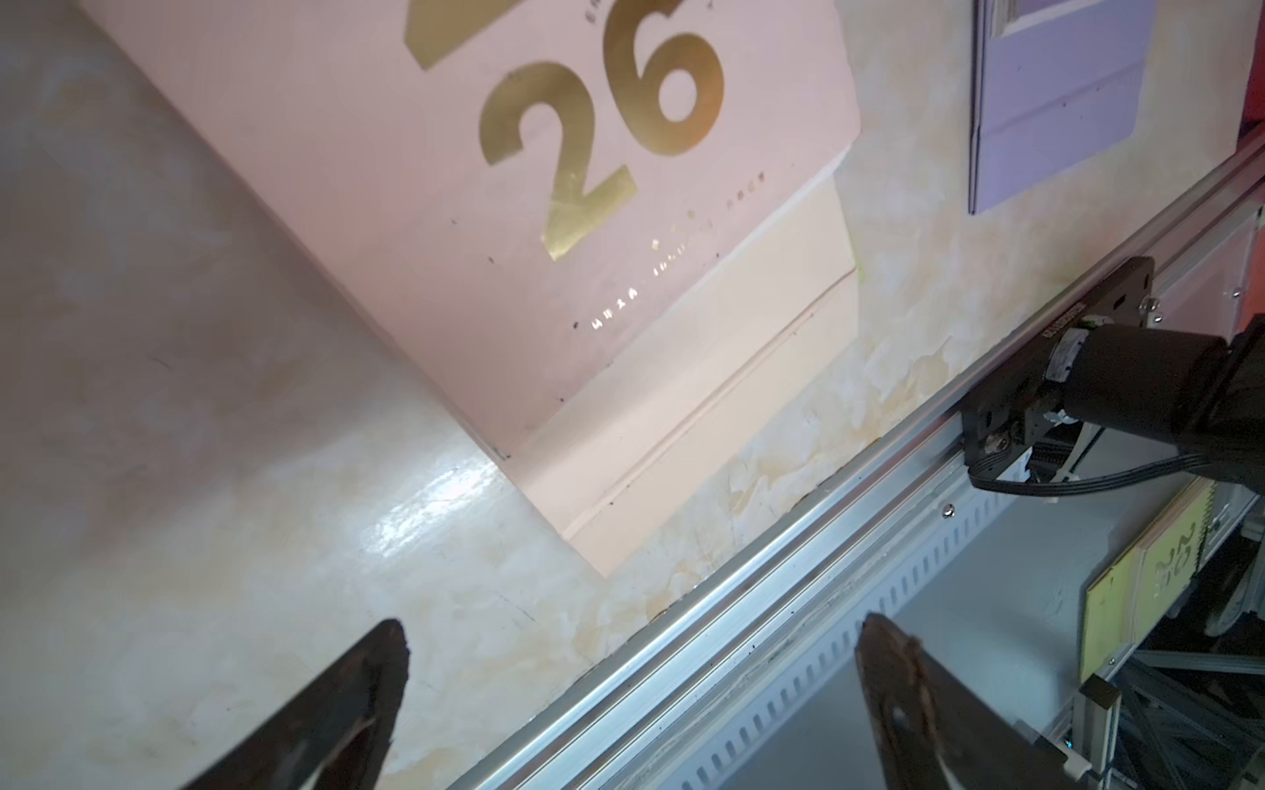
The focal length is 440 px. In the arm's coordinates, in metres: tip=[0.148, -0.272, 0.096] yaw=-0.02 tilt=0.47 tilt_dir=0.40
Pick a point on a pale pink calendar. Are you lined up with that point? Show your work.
Pale pink calendar: at (516, 162)
Going straight down, the gripper lands at: (550, 502)
Gap right in the image ≈ -0.008 m
Gap up in the image ≈ 0.093 m
Image right, in the arm's axes = (cos(yaw), sin(yaw)) = (cos(-0.02), sin(-0.02)) = (1.000, -0.020)
Image up, in the arm's axes = (-sin(yaw), cos(yaw)) = (0.020, 1.000)
Move = gap right × image right + gap up × image up = -0.008 × (1.000, -0.020) + 0.093 × (0.020, 1.000) = (-0.006, 0.093) m
New position = tip + move = (0.148, -0.272) + (-0.006, 0.093) = (0.142, -0.179) m
Length of the move = √((-0.006)² + 0.093²) = 0.093 m
Lined up (within 0.02 m)? 0.093 ≥ 0.02, so no
